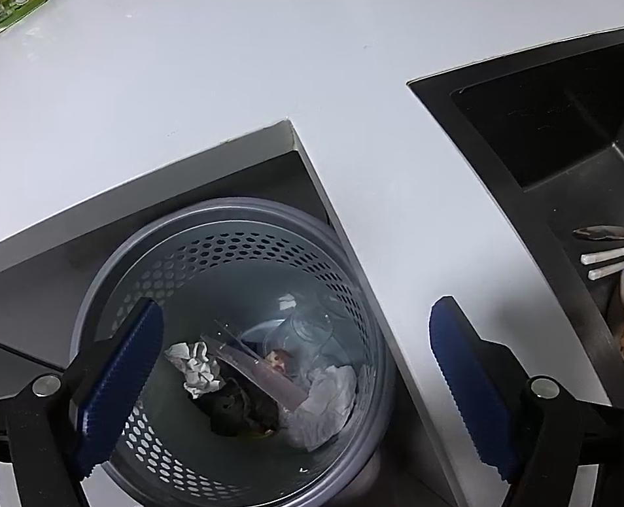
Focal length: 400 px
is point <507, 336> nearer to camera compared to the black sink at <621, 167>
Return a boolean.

true

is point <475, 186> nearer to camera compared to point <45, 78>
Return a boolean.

true

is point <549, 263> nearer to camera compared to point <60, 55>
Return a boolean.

true

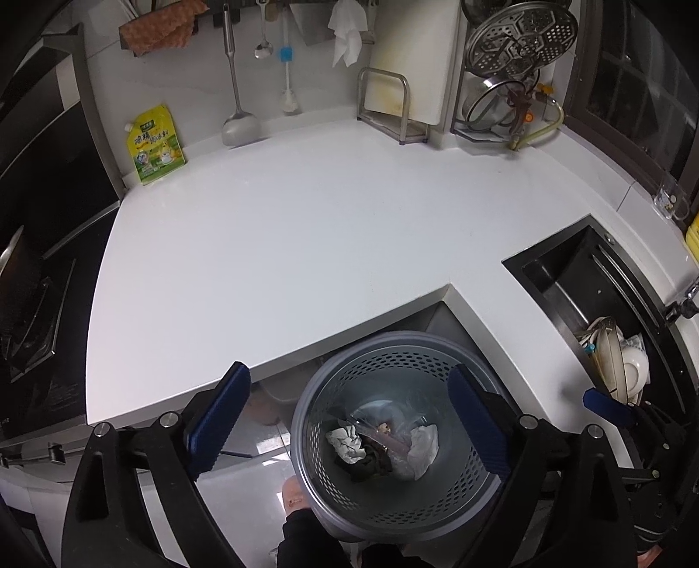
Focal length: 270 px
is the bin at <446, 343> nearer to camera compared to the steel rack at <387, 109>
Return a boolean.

true

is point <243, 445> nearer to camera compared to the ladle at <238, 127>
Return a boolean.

false

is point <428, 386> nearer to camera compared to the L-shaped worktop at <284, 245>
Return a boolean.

false

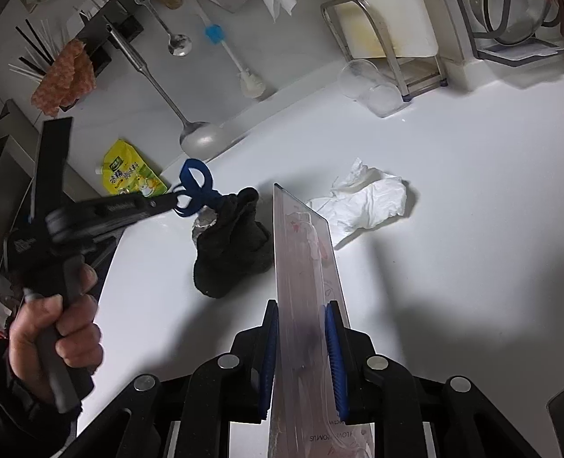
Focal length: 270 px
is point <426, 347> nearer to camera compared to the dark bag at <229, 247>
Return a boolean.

true

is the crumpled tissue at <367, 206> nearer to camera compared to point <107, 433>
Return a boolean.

false

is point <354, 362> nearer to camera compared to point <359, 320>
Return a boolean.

true

